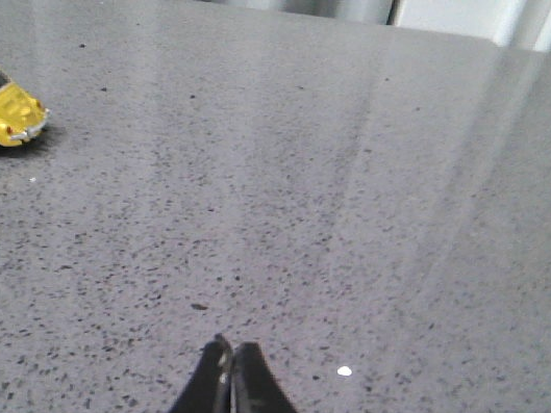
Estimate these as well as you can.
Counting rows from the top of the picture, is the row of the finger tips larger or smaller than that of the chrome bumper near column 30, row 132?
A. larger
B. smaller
A
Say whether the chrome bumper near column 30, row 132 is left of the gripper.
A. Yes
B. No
A
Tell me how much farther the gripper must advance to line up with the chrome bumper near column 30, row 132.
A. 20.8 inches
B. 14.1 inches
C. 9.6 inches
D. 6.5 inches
D
